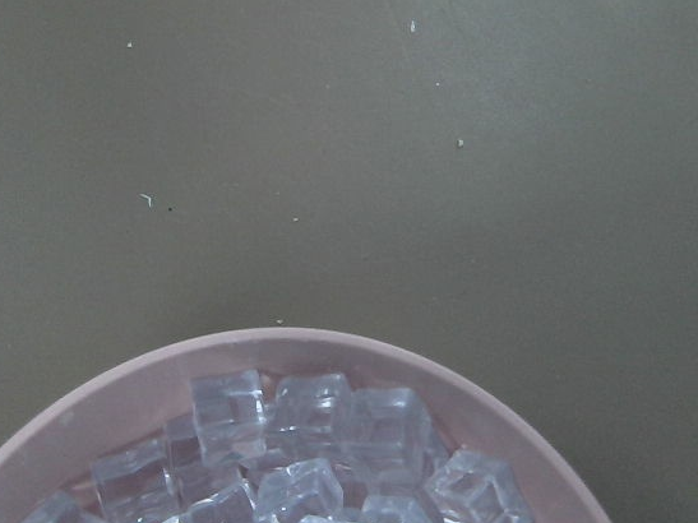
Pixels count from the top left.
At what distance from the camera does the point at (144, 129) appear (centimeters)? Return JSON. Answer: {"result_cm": 28.6}
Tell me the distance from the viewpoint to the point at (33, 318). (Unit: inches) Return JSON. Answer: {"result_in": 10.1}
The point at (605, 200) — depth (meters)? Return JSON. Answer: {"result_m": 0.297}
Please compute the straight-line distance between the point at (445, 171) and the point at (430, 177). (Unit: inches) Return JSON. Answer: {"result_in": 0.3}
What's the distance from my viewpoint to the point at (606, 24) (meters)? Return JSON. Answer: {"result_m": 0.329}
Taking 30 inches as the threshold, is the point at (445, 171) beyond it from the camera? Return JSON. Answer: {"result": false}
